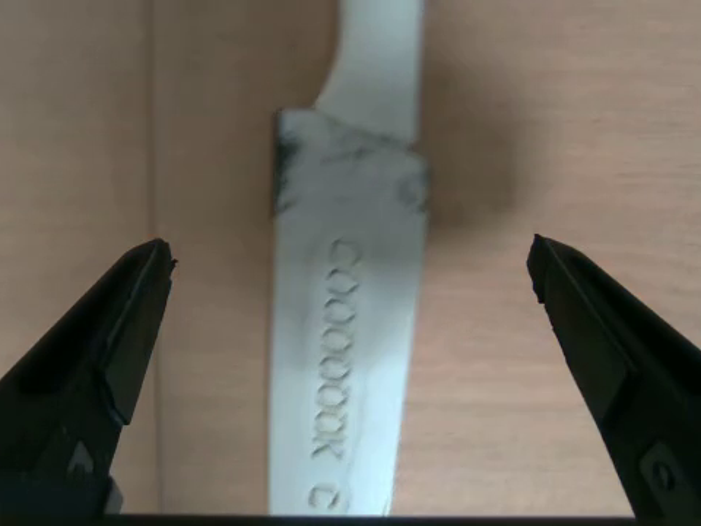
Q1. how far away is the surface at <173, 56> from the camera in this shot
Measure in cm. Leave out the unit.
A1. 13.3

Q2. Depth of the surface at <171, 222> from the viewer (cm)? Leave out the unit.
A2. 14.8

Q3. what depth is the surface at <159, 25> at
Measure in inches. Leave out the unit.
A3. 5.1

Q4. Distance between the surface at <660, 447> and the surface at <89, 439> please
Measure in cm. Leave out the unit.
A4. 9.4

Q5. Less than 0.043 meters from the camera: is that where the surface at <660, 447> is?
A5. No

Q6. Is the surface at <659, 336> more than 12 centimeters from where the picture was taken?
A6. No

